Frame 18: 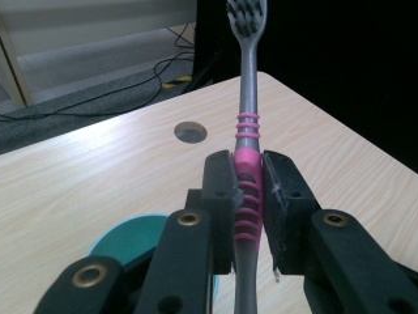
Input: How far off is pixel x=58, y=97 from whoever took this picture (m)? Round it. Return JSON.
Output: {"result_m": 1.5}
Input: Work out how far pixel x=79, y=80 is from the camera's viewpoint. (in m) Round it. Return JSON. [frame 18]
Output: {"result_m": 1.6}
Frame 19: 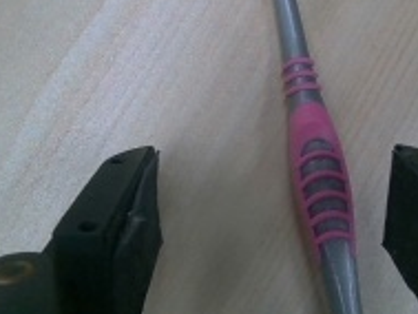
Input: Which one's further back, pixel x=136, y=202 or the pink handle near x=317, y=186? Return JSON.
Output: {"result": "pink handle near x=317, y=186"}
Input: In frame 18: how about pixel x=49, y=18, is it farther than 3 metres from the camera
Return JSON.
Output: {"result": false}
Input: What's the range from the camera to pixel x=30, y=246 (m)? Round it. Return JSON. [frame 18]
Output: {"result_m": 0.3}
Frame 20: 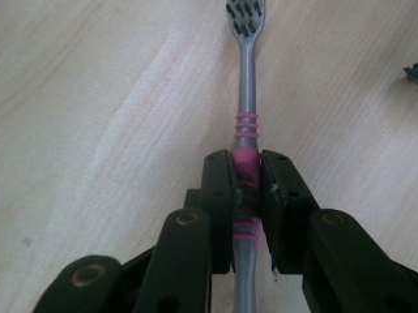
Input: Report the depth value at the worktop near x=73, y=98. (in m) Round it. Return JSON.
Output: {"result_m": 0.1}
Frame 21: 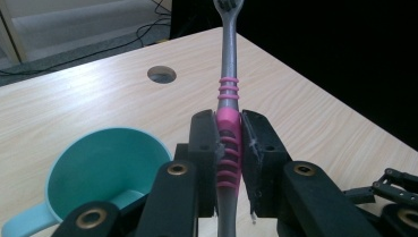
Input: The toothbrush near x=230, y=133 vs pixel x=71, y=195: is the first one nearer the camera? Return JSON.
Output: {"result": true}
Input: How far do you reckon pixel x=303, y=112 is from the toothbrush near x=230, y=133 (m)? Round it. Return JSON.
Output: {"result_m": 0.4}
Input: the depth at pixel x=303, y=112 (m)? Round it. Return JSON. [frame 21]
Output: {"result_m": 0.4}
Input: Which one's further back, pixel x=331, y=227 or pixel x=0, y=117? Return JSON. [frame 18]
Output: {"result": "pixel x=0, y=117"}
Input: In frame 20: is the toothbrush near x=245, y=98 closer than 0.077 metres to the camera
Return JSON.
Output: {"result": false}
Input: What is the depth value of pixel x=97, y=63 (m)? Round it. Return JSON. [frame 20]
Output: {"result_m": 0.1}
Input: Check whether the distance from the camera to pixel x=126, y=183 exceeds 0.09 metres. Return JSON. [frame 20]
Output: {"result": true}
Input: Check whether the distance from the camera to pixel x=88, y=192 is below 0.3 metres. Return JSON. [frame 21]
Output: {"result": true}
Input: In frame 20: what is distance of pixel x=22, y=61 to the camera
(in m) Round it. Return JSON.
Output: {"result_m": 0.1}
